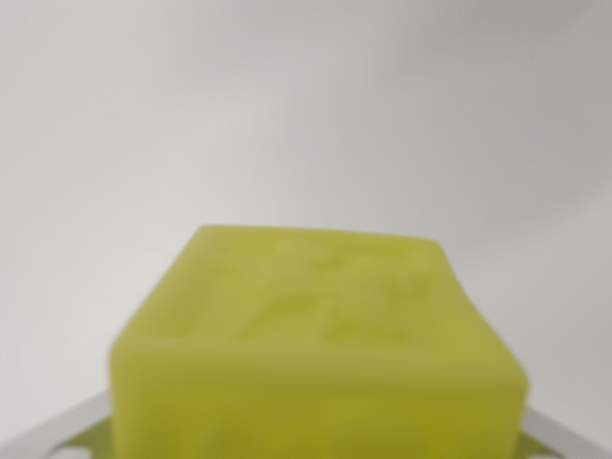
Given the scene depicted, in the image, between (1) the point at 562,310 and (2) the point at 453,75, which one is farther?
(1) the point at 562,310

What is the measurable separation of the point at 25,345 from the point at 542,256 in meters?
0.338

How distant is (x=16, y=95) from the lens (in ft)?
0.884

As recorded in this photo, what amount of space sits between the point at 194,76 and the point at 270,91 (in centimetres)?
4.2

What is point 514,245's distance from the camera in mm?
302

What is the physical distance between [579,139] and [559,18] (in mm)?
68

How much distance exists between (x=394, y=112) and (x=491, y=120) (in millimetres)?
55

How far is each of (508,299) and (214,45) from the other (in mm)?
236

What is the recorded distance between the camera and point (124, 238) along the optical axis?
11.71 inches

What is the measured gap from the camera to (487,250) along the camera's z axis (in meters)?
0.303

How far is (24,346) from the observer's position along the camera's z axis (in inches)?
12.62

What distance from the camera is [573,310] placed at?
317 mm

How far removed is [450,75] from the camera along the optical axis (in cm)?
26.9

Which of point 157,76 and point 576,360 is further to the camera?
point 576,360

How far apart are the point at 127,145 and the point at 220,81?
0.065 metres

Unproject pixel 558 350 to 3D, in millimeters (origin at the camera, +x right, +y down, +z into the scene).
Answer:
(164, 80, 326)

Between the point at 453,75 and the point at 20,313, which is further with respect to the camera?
the point at 20,313

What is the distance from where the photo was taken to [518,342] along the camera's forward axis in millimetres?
324

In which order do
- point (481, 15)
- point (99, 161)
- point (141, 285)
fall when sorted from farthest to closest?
point (141, 285)
point (99, 161)
point (481, 15)

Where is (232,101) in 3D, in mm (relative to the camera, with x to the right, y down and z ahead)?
(-45, -72, 271)

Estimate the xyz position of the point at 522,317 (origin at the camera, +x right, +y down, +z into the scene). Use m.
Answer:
(0.137, 0.057, 0.318)

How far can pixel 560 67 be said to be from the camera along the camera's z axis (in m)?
0.269

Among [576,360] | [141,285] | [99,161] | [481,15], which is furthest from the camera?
[576,360]
